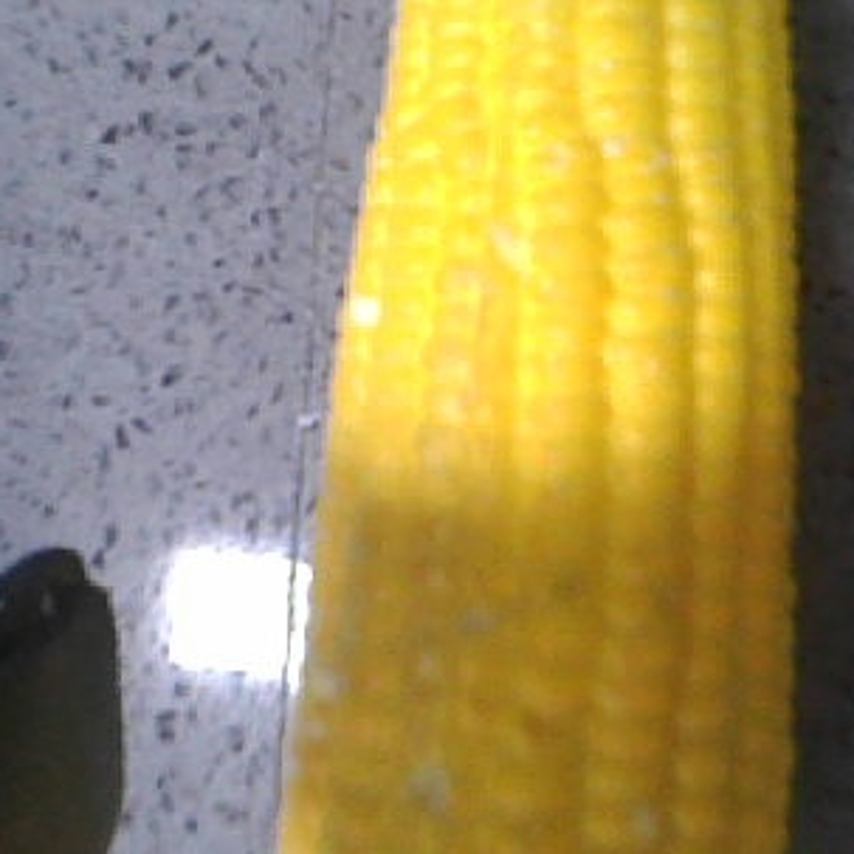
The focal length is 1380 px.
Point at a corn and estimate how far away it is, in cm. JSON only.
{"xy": [542, 728], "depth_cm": 12.4}
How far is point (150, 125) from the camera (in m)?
0.191
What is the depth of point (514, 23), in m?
0.136
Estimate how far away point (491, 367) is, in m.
0.130
